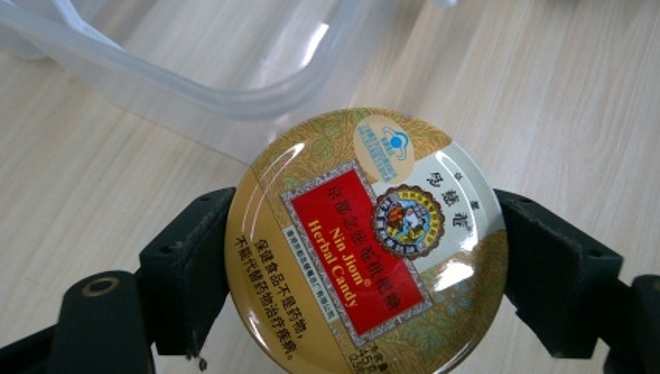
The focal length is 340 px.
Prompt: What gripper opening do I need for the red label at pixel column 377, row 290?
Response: roughly 1.3 cm

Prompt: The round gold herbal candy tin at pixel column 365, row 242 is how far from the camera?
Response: The round gold herbal candy tin at pixel column 365, row 242 sits about 7.6 cm away.

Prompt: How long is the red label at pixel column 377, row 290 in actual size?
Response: That's around 3.3 cm.

